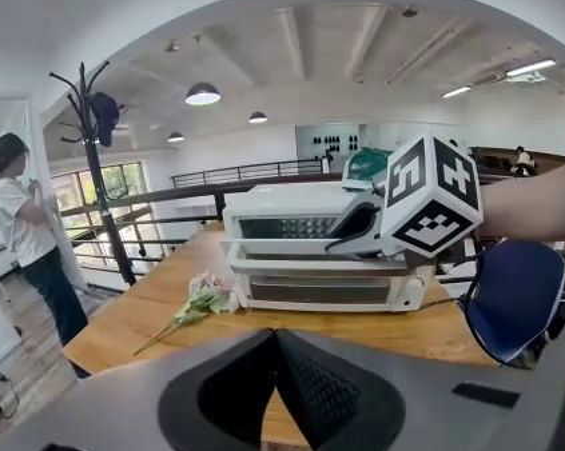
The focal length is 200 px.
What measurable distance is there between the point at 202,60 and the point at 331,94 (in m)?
3.334

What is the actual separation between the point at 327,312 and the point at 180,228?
4818mm

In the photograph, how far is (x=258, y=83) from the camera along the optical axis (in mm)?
4566

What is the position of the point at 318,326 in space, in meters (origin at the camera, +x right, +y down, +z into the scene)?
(0.081, 0.222, 0.411)

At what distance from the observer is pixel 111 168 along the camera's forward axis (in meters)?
4.321

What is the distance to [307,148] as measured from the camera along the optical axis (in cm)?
598.8

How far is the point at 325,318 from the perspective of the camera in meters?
0.431

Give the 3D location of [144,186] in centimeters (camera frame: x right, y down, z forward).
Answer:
(-425.1, -125.5, 544.5)

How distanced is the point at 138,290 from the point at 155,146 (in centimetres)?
547.0

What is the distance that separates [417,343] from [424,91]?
279.21 inches

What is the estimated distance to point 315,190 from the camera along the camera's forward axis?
45.2 centimetres

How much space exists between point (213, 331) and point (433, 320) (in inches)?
19.82

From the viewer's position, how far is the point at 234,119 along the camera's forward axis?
5186mm

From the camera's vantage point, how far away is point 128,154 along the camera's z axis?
4535 millimetres

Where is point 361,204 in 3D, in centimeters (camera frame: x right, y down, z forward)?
(10.5, -2.8, 25.8)

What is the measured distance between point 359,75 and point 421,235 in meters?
6.235

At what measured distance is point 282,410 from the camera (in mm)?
249

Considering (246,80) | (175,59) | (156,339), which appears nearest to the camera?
(156,339)

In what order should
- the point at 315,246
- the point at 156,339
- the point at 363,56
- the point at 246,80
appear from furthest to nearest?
the point at 246,80 → the point at 363,56 → the point at 156,339 → the point at 315,246

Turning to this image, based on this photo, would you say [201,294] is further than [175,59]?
No

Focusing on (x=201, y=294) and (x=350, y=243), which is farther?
(x=201, y=294)

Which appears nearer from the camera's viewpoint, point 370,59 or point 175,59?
point 175,59

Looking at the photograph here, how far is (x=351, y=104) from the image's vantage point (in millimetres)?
4964
